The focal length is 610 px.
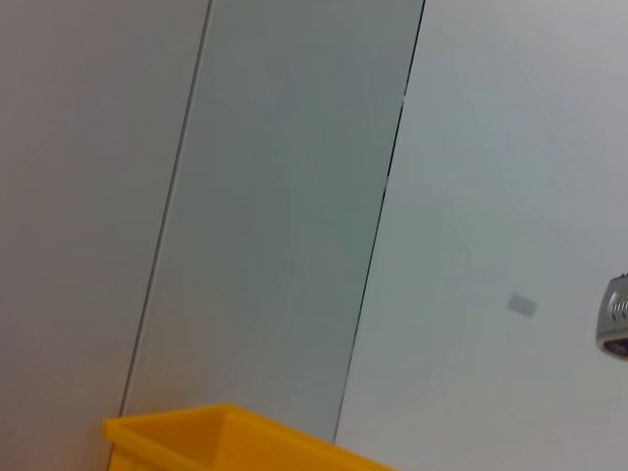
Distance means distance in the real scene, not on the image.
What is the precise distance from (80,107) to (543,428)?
23.49 inches

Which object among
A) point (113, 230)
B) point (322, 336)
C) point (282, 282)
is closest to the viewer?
point (113, 230)

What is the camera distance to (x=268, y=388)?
2.115 ft

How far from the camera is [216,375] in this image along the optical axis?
561mm

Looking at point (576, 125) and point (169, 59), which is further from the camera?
point (576, 125)

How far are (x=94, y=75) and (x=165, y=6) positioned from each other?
8.3 centimetres

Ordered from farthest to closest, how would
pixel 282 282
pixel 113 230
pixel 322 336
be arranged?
pixel 322 336 > pixel 282 282 > pixel 113 230

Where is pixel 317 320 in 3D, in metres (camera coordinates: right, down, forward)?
(0.004, 0.099, 0.714)

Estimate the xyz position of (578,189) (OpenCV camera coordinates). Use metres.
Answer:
(0.308, -0.054, 0.729)

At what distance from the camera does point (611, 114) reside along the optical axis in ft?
2.38

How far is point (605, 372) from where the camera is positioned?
691mm

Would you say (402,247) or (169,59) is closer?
(169,59)

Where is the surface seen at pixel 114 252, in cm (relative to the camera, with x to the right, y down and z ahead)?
(-14.1, 1.2, 43.7)

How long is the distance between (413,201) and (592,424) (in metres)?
0.33

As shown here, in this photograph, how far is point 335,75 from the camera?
0.67m

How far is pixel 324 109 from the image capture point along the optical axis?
0.66m

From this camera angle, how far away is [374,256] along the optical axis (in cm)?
82.1

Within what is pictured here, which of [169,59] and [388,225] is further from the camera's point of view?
[388,225]

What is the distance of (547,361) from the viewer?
2.352 ft

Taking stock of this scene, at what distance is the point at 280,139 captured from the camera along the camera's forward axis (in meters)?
0.60

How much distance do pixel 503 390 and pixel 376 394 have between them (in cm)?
15.6

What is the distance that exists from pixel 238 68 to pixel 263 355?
28.3cm

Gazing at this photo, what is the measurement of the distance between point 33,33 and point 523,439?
64.2cm
